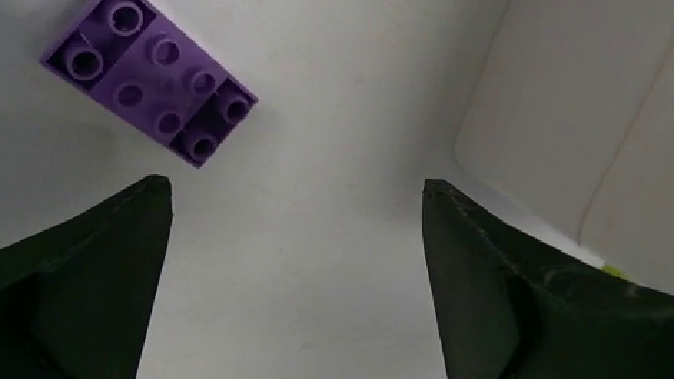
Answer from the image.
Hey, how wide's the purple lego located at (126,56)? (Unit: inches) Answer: 1.2 inches
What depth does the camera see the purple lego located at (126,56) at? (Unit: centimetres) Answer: 16.0 centimetres
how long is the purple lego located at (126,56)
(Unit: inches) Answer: 2.3 inches
